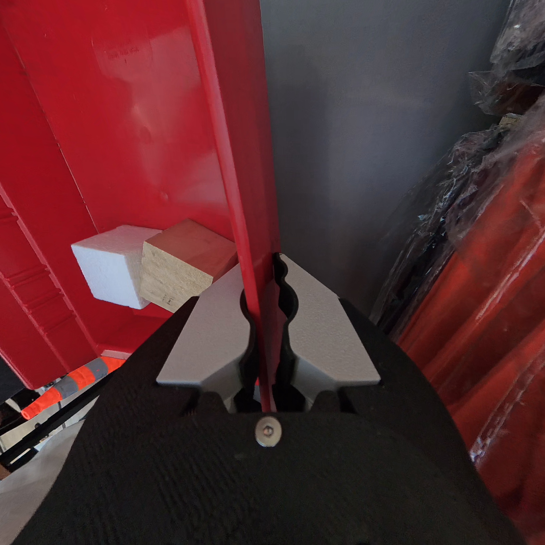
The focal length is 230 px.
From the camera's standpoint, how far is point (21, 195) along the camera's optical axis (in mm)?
175

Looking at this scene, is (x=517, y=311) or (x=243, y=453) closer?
(x=243, y=453)

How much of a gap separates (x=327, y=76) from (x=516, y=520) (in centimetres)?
25.9

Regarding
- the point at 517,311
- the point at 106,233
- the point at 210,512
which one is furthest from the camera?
the point at 106,233

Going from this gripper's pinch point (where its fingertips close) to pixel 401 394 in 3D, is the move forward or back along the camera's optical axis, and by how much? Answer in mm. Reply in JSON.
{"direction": "back", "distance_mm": 92}

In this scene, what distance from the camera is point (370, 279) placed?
0.744 ft

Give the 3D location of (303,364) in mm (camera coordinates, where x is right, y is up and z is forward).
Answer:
(9, -28, 69)

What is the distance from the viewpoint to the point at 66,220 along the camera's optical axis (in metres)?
0.201

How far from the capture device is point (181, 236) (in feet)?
0.545

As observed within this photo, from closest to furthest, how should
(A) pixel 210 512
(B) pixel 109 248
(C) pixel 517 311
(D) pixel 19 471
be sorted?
(A) pixel 210 512 → (C) pixel 517 311 → (B) pixel 109 248 → (D) pixel 19 471

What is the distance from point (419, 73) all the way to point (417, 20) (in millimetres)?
31

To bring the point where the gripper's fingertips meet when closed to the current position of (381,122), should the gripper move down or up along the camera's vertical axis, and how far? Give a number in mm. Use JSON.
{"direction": "up", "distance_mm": 107}

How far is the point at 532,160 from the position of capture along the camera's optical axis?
86 mm

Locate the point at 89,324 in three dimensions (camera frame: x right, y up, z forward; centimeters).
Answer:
(-18.1, -5.2, 22.7)

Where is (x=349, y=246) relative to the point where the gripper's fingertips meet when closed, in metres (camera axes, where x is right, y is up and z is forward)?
(0.077, 0.013, 0.071)

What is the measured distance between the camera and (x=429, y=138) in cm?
17.7

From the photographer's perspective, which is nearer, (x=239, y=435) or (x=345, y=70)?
(x=239, y=435)

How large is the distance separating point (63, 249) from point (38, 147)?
82 mm

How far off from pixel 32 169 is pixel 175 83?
135mm

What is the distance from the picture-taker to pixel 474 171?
0.124 m

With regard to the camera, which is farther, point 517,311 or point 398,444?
point 517,311

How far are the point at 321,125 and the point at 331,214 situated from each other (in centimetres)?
7.6

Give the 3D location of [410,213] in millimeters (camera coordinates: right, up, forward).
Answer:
(118, 51, 196)

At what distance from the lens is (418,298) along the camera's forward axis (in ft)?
0.462

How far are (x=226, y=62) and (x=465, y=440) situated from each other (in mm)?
147

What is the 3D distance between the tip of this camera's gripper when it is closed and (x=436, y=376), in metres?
0.110

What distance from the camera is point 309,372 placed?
0.068 m
